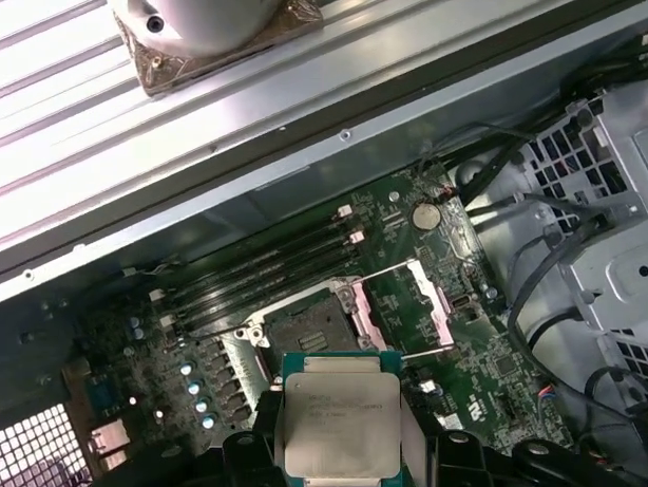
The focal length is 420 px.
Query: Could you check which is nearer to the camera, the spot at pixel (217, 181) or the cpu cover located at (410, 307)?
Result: The spot at pixel (217, 181).
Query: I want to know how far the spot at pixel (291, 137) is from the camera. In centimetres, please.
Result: Approx. 16.6 cm.
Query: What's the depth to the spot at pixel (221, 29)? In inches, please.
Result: Approx. 12.4 in.
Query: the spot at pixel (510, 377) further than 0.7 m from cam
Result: No.
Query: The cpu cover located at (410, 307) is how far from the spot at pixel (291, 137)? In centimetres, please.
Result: Approx. 18.5 cm.
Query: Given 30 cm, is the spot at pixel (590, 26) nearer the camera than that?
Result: Yes.
